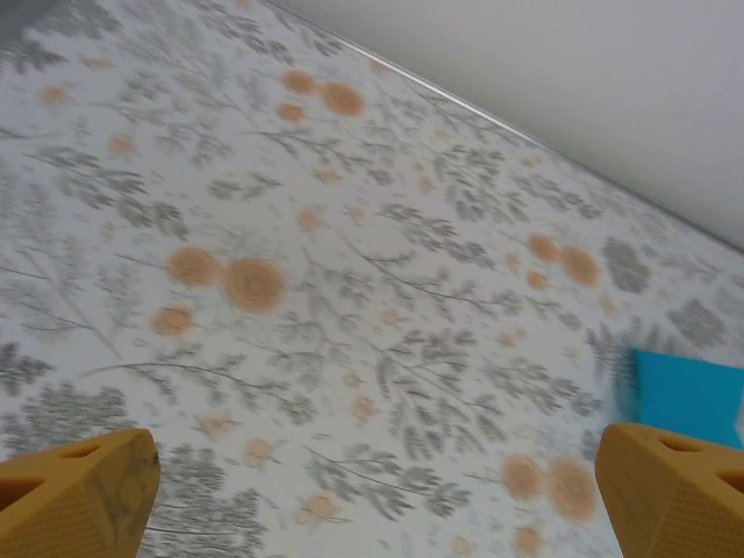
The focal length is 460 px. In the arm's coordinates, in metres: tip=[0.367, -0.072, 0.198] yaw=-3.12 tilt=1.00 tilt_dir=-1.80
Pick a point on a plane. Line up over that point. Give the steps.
Plane: at (686, 396)
Going straight down, the gripper lands at: (256, 504)
Offset right in the image ≈ 0.305 m
Offset up in the image ≈ 0.072 m
Image right, in the arm's axes = (cos(yaw), sin(yaw)) = (cos(-3.12), sin(-3.12)) = (-1.000, -0.022)
Image up, in the arm's axes = (-sin(yaw), cos(yaw)) = (0.022, -1.000)
Move = offset right · image right + offset up · image up = 0.305 · (-1.000, -0.022) + 0.072 · (0.022, -1.000) = (-0.303, -0.079) m
Goal = tip + move = (0.367, -0.072) + (-0.303, -0.079) = (0.064, -0.151) m
Distance to move = √((-0.303)² + (-0.079)²) = 0.313 m
Already lined up (within 0.02 m)? 0.313 ≥ 0.02, so no
